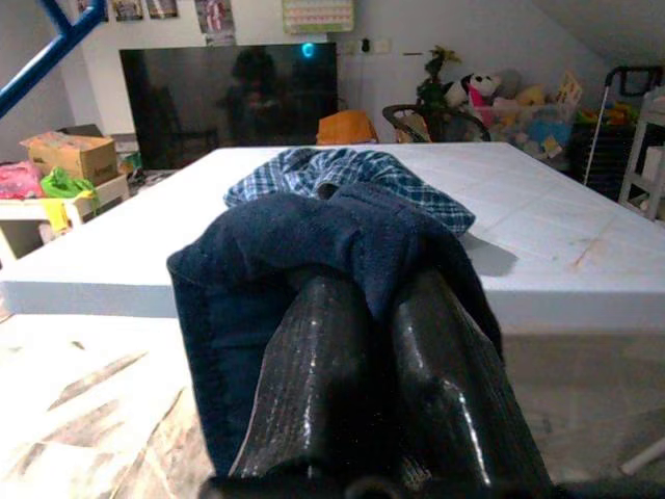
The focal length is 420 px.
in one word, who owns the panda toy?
unknown
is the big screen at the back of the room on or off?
it looks off
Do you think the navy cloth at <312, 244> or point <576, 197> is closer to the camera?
I'd say the navy cloth at <312, 244>.
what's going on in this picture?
a gripper with two shiny black fingers is at a dark blue cloth by a white table, with a plaid cloth just behind it and a cluttered room with a tv and stuffed toys in the background.
